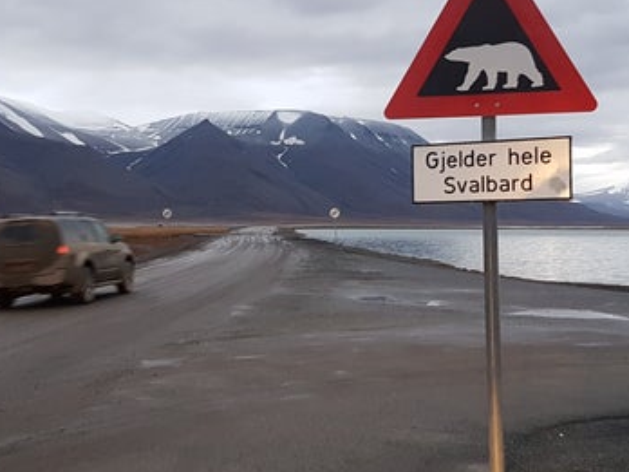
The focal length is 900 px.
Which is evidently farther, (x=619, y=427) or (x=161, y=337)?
(x=161, y=337)

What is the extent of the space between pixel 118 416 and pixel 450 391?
9.57 ft

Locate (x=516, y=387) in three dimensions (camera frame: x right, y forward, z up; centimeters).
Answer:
(178, 815, -135)

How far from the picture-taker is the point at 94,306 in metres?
17.1

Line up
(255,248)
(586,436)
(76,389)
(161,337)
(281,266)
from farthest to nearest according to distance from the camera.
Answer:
(255,248) → (281,266) → (161,337) → (76,389) → (586,436)

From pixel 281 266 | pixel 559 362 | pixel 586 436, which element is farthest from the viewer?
pixel 281 266

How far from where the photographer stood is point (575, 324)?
537 inches

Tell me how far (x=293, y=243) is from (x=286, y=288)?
1539 inches

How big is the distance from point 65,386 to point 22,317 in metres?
7.30

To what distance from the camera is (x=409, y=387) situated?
27.0 feet

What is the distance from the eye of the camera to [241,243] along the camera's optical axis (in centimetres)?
5817

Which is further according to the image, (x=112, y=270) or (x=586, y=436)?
(x=112, y=270)

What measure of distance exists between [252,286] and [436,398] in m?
13.8

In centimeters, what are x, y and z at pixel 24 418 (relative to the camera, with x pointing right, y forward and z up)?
(-227, 695, -143)

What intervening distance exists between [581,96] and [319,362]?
5.83 metres

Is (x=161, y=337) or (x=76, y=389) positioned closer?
(x=76, y=389)

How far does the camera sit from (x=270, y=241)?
63582 millimetres

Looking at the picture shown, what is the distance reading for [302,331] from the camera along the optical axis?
41.2 ft

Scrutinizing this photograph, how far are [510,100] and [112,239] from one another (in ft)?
54.3

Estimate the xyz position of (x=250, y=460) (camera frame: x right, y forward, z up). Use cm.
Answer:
(-41, 572, -142)

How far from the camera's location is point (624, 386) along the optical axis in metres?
8.23

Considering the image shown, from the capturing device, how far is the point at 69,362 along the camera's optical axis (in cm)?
979

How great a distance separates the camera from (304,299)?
59.3 feet
